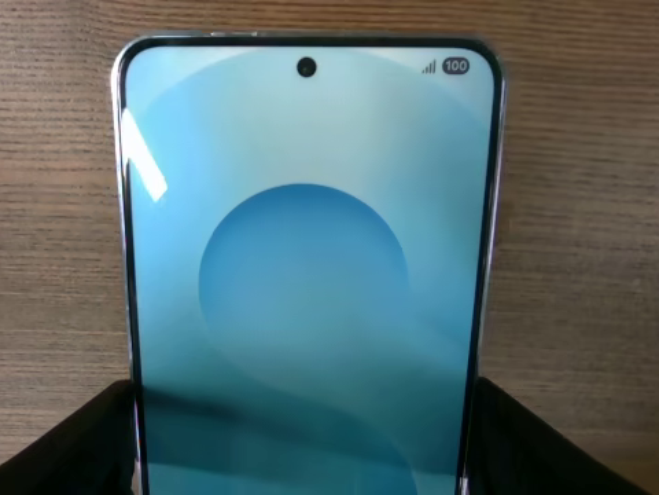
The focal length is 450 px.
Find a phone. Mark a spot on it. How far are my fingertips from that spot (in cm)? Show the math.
Where the fingertips would meet: pixel (297, 406), depth ≈ 9.5 cm
Phone: pixel (308, 146), depth ≈ 8.0 cm
Ahead = object depth - fingertip depth = 8.0 - 9.5 = -1.5 cm
Right of the fingertips ≈ 0.2 cm
Down from the fingertips ≈ -5.2 cm
Distance = √(ahead² + right² + down²) = √((-1.5)² + 0.2² + (-5.2)²) = 5.4 cm
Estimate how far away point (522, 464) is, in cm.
6.7
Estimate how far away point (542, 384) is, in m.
0.18
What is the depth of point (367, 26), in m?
0.15
